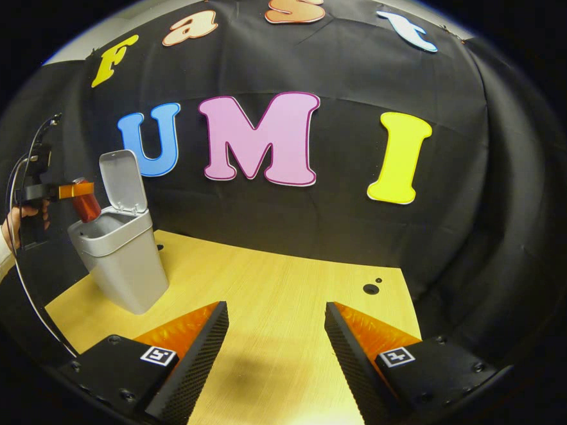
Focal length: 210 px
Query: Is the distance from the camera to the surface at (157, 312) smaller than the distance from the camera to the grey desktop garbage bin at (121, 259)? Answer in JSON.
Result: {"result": false}
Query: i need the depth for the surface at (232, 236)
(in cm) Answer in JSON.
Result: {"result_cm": 76.0}
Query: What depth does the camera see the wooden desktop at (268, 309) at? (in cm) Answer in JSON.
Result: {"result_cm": 50.1}
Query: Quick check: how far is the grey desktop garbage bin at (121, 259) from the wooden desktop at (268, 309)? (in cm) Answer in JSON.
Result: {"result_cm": 40.6}
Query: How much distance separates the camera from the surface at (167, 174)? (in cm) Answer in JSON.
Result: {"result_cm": 68.0}
